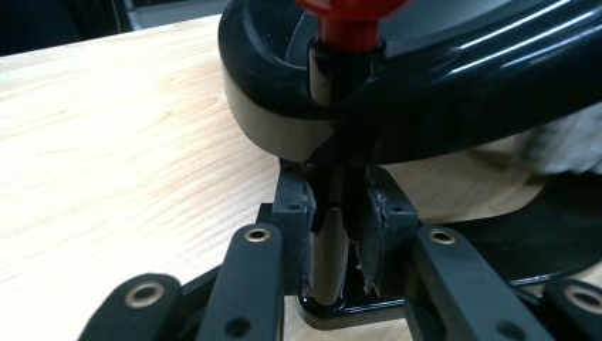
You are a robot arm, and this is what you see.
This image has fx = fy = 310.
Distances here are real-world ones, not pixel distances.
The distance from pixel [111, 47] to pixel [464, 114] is 431 millimetres.
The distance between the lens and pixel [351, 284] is 119 millimetres.
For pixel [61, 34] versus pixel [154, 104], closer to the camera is pixel [154, 104].
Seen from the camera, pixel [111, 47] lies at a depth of 373 millimetres.
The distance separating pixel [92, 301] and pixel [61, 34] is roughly 1470 millimetres.
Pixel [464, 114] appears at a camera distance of 61 millimetres.
